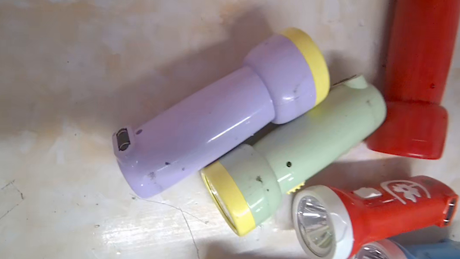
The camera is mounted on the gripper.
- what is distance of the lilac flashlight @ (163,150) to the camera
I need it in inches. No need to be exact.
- About 6 inches
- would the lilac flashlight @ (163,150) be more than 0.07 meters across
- No
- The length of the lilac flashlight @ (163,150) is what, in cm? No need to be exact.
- About 12 centimeters
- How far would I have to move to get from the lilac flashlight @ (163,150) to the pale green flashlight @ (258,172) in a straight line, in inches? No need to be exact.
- About 2 inches
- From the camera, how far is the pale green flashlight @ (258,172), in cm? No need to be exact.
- About 16 centimeters
